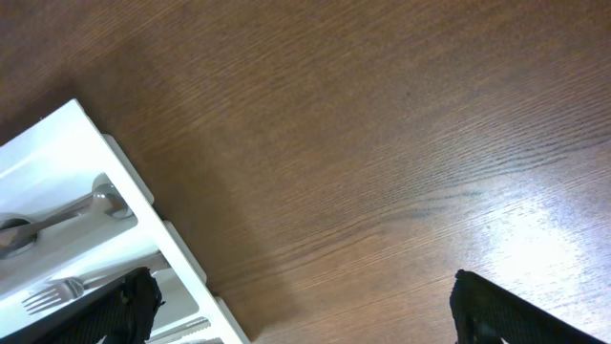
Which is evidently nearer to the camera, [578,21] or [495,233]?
[578,21]

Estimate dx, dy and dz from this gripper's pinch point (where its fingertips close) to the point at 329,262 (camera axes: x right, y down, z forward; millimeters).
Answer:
(29, 61, 230)

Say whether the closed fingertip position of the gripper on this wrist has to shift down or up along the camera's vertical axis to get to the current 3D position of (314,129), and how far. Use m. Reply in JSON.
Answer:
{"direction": "up", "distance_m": 0.073}

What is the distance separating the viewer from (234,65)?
0.930 feet

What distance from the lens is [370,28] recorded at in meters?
0.260

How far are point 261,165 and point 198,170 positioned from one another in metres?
0.067

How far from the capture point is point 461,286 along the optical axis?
90mm

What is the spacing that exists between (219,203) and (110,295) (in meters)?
0.254

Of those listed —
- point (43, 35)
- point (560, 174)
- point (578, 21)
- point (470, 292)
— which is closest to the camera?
point (470, 292)

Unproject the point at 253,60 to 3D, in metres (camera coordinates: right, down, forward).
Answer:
(-0.045, -0.100, 0.280)

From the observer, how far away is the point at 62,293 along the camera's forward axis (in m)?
0.344

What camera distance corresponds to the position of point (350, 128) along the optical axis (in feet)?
0.935

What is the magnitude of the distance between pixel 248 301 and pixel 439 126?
0.274 meters

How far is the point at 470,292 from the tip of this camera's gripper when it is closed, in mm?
48

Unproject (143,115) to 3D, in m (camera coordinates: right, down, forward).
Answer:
(-0.159, -0.056, 0.308)

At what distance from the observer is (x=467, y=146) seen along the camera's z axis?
0.905ft

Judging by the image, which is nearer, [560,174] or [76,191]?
[560,174]

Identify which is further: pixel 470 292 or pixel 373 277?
pixel 373 277

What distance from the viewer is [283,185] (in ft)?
1.014

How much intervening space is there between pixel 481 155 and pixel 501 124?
0.030 meters

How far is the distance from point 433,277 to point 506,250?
0.073 meters

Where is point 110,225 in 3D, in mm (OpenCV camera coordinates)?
(-198, 56, 317)

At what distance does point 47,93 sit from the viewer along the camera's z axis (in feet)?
1.035

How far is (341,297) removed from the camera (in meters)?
0.335

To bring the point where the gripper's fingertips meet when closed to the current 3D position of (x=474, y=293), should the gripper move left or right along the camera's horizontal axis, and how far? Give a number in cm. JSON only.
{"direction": "right", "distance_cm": 4.7}

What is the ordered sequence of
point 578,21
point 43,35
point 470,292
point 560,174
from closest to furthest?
point 470,292 → point 578,21 → point 560,174 → point 43,35

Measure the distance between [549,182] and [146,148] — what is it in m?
0.386
